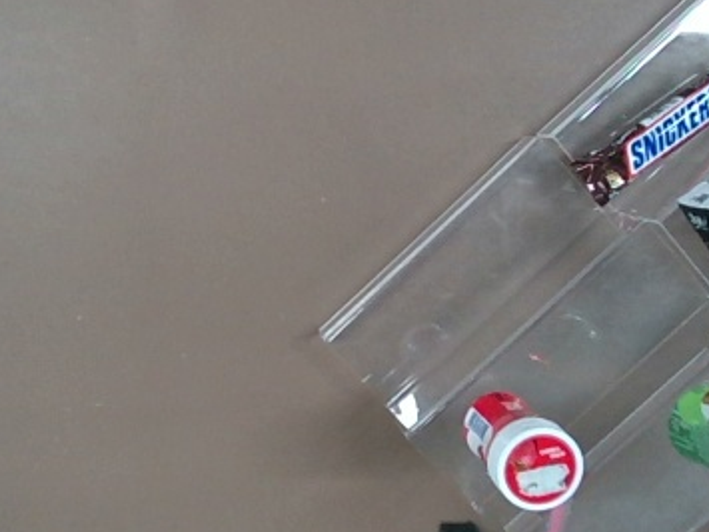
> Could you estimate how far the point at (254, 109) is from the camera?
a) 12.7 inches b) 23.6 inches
b
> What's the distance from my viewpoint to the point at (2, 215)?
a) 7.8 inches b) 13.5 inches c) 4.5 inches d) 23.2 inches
d
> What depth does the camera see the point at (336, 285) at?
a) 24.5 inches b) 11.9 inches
a
